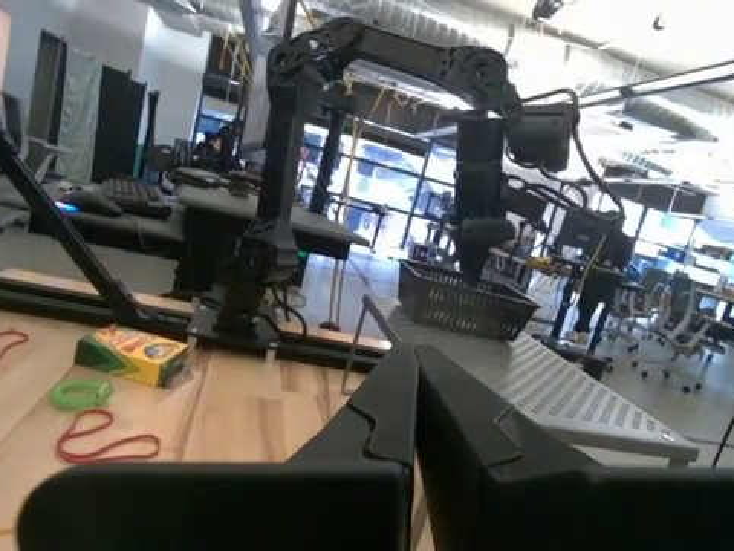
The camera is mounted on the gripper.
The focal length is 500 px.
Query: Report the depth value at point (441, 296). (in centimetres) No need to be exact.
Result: About 55 cm from the camera.
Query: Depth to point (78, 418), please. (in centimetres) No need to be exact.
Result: The camera is 45 cm from point (78, 418).
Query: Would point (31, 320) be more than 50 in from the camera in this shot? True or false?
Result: false
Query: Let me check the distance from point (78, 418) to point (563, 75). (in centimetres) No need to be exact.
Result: It's about 493 cm.
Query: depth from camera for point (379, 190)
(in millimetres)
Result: Looks like 4605 mm.
